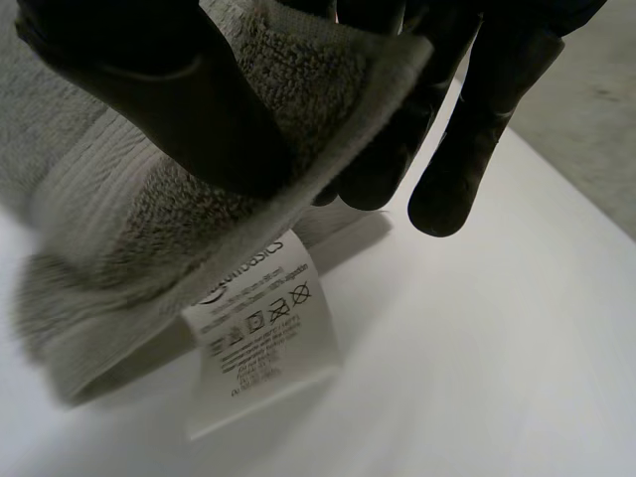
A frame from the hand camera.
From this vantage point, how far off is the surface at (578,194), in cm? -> 56 cm
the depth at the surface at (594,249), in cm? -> 46 cm
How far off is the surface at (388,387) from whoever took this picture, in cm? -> 22 cm
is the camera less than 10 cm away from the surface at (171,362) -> no
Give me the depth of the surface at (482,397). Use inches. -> 10 in
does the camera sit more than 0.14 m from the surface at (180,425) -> yes
